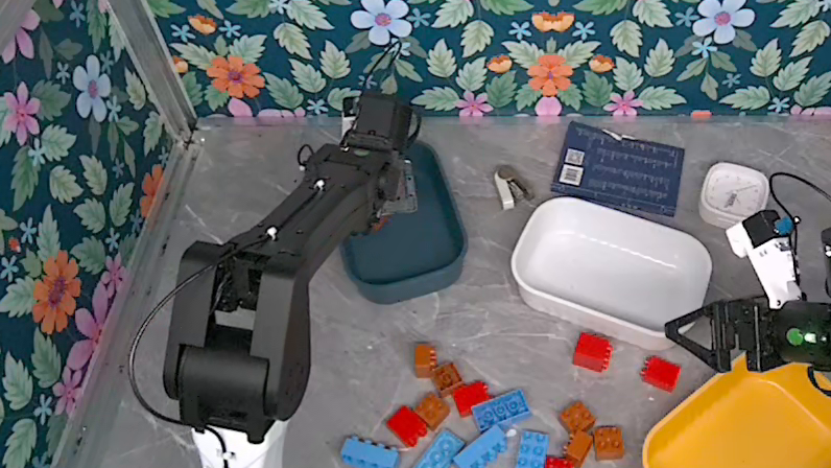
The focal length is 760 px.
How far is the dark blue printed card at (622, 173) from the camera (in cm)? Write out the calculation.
Edge pixels: (560, 159), (685, 187)
Actual span ≈ 19.0 cm
Apparent span = √((685 - 560)² + (187 - 159)²) = 128 px
Depth = focal length × actual span / apparent span = 760 × 19.0 / 128 = 112.8 cm
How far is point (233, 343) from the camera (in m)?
0.573
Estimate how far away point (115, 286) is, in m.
1.084
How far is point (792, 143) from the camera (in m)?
1.201
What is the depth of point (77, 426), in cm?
96.5
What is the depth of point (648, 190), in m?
1.125
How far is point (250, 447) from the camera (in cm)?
57.7
